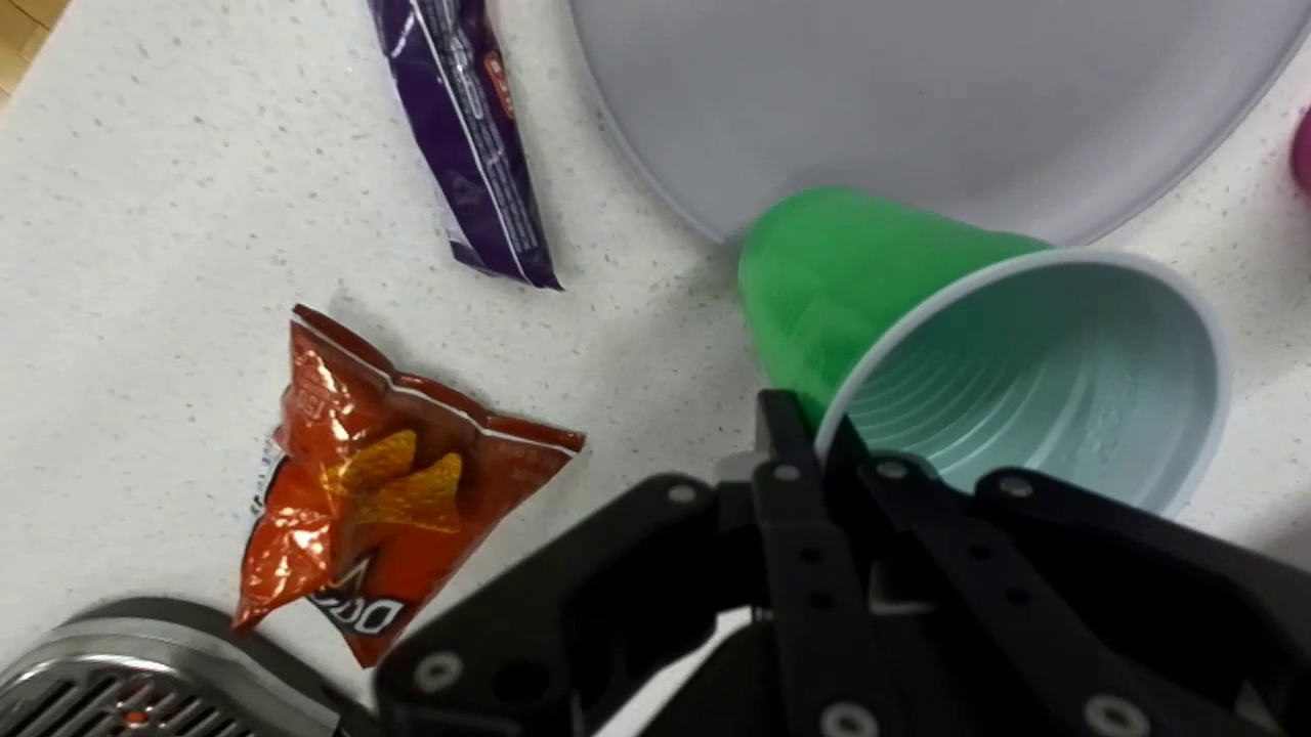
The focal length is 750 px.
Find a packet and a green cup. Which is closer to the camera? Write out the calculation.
Packet: pixel (403, 469), depth: about 28.9 cm
Green cup: pixel (1004, 351), depth: about 20.0 cm
Comparison: 20.0 < 28.9
Answer: green cup
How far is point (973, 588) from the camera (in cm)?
8.9
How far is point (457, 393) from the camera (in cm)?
31.6
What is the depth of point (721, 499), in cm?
12.5
